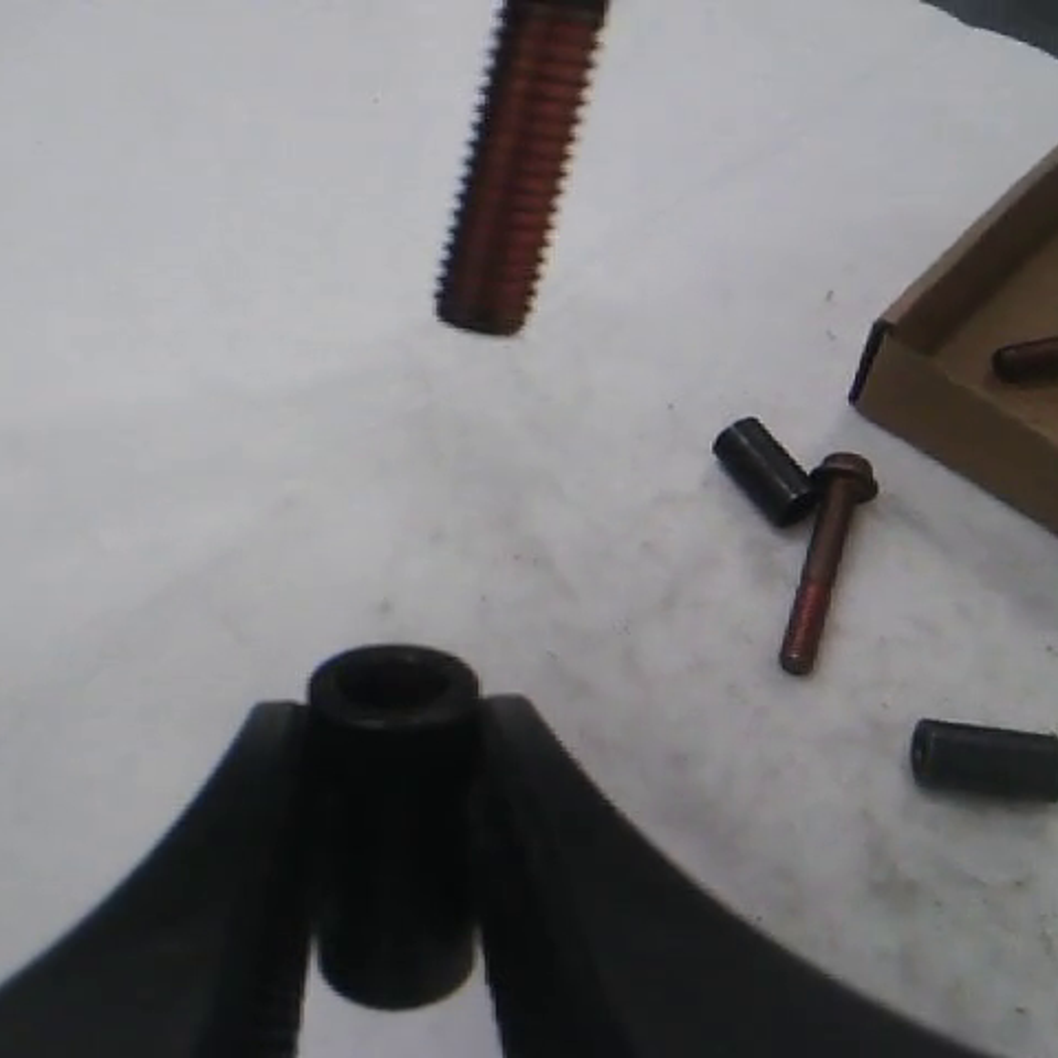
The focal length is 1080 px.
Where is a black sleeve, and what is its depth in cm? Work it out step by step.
Position in the image: (393, 871)
Edges: (393, 644), (393, 1010)
Size in the image = 1010 - 644 = 366 px
Real size ≈ 3.7 cm
Distance from the camera = focal length · real size / size in the image = 1080 · 3.7 / 366 = 10.9 cm
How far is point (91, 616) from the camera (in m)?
0.355
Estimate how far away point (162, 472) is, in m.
0.387
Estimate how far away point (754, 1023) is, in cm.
6.2
